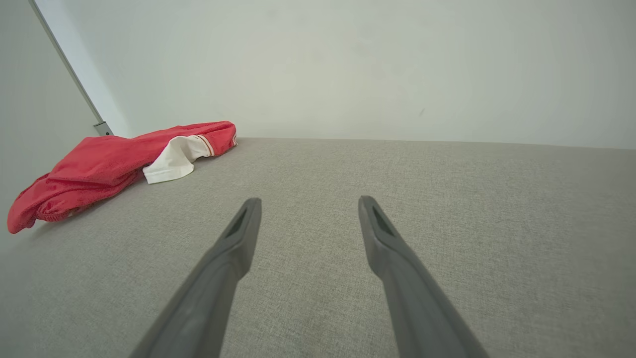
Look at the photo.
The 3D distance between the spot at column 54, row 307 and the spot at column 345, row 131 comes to 570 mm.
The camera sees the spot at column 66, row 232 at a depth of 342 mm.
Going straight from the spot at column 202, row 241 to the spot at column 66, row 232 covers 261 mm.
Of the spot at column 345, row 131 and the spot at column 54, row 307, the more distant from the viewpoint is the spot at column 345, row 131.
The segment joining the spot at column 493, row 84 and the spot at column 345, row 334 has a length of 502 mm.
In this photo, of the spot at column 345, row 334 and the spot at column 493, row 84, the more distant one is the spot at column 493, row 84.
